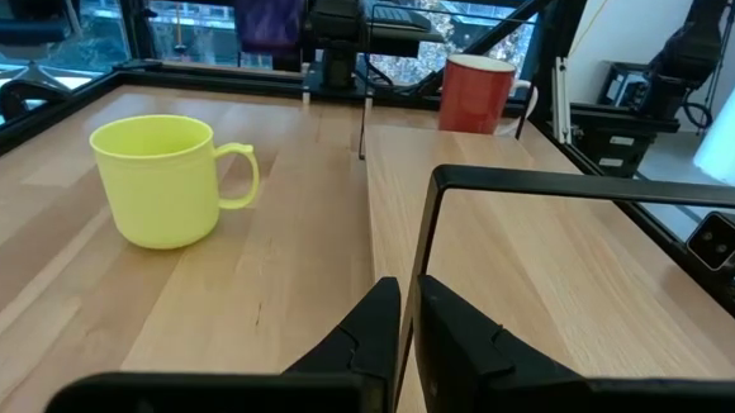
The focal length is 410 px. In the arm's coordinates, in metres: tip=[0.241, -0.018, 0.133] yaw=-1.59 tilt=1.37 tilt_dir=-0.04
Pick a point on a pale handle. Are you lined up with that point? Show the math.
Pale handle: at (230, 204)
Where the gripper would land if lowered vertically: below the picture
Error right in the picture ≈ -0.131 m
Error up in the picture ≈ 0.260 m
Picture right, in the arm's axes = (cos(yaw), sin(yaw)) = (cos(-1.59), sin(-1.59)) = (-0.019, -1.000)
Picture up, in the arm's axes = (-sin(yaw), cos(yaw)) = (1.000, -0.019)
Move = error right × picture right + error up × picture up = -0.131 × (-0.019, -1.000) + 0.260 × (1.000, -0.019) = (0.262, 0.126) m
Goal = tip + move = (0.241, -0.018) + (0.262, 0.126) = (0.503, 0.108) m
Distance to move = √(0.262² + 0.126²) = 0.291 m
Lined up (within 0.02 m)? 0.291 ≥ 0.02, so no
